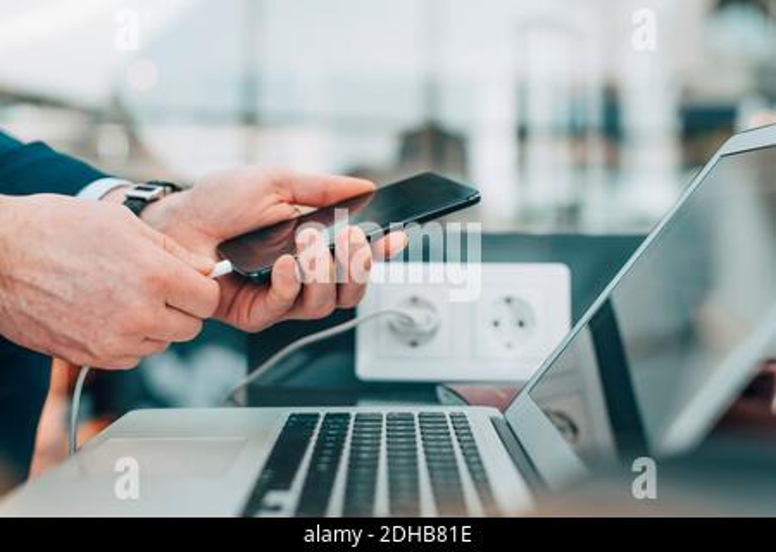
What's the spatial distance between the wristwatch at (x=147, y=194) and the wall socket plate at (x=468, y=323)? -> ~0.221 m
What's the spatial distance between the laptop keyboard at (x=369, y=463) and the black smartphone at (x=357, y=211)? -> ~0.202 m
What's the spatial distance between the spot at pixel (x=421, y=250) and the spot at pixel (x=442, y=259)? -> ~0.015 m
